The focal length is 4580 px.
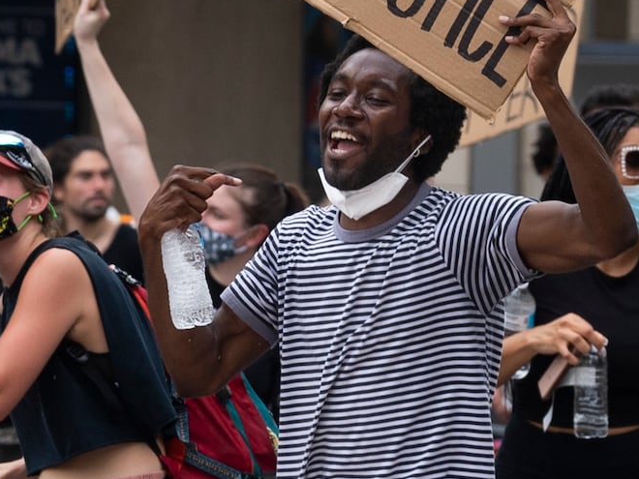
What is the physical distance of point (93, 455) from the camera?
10585 millimetres

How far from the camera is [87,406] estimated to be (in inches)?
414

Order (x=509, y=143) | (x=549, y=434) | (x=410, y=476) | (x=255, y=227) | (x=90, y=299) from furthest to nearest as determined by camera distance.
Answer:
(x=509, y=143), (x=255, y=227), (x=549, y=434), (x=90, y=299), (x=410, y=476)

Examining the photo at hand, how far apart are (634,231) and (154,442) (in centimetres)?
239

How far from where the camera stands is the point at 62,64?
36857 millimetres

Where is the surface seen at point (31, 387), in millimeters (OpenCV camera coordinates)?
(-664, 341, 10564)

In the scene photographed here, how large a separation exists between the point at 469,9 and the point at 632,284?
3.58 meters

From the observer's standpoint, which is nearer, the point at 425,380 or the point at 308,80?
the point at 425,380

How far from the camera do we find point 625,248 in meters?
8.72

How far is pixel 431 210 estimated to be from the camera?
922 cm

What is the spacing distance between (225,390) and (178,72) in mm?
26476

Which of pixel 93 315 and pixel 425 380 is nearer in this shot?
pixel 425 380

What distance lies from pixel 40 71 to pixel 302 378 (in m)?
27.7

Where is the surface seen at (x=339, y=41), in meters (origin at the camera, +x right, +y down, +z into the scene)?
(0.17, -1.72, 39.59)

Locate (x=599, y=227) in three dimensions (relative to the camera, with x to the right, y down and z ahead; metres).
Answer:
(0.53, -0.02, 8.62)

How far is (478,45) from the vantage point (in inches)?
362

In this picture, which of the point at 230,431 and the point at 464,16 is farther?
the point at 230,431

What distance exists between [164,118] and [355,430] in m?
29.0

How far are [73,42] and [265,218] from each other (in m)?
22.4

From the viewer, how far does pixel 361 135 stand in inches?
362

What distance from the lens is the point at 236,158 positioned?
3914 centimetres

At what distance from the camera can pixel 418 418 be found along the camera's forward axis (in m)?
8.90

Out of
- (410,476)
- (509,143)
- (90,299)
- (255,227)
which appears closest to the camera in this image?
(410,476)
